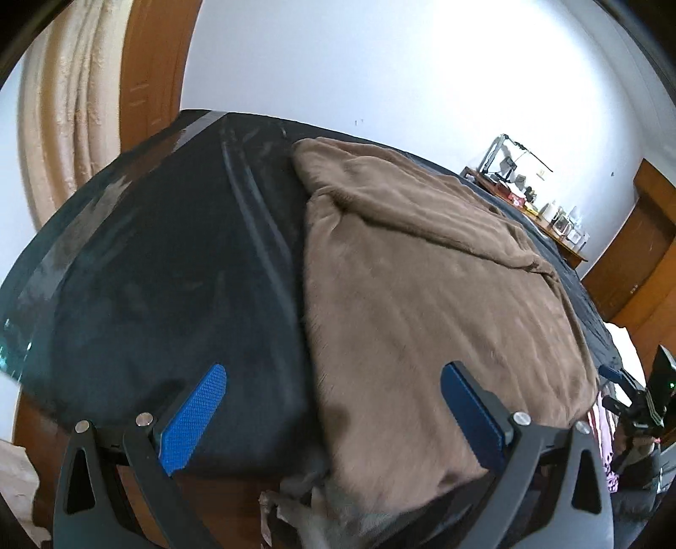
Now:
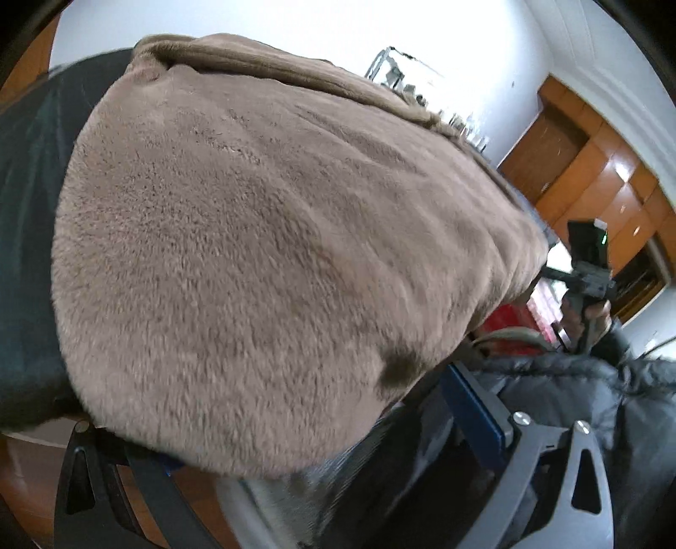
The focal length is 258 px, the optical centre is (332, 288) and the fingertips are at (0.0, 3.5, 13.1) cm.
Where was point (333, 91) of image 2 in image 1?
[462, 248]
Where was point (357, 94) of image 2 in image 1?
[479, 252]
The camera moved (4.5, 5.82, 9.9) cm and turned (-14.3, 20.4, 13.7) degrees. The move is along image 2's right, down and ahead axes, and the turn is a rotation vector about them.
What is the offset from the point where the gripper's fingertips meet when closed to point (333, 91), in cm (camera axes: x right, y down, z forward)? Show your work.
Match in image 1: (462, 248)
Lens distortion: too large to triangulate
Depth ≈ 21.2 cm
Right of the camera ≈ 0.1 cm
Down from the camera ≈ -20.7 cm
From the fingertips = (right, down, depth) − fingertips = (0.1, -20.7, 21.2) − (0.0, 3.5, 13.1) = (0.1, -24.2, 8.1) cm
Would the fingertips close on that exact spot? no
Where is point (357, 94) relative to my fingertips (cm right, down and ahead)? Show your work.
Match in image 1: (479, 252)
Lens distortion: too large to triangulate
Depth ≈ 22.6 cm
Right of the camera ≈ 2.7 cm
Down from the camera ≈ -21.5 cm
From the fingertips = (right, down, depth) − fingertips = (2.7, -21.5, 22.6) − (0.0, 3.5, 13.1) = (2.7, -25.0, 9.5) cm
Would the fingertips close on that exact spot? no
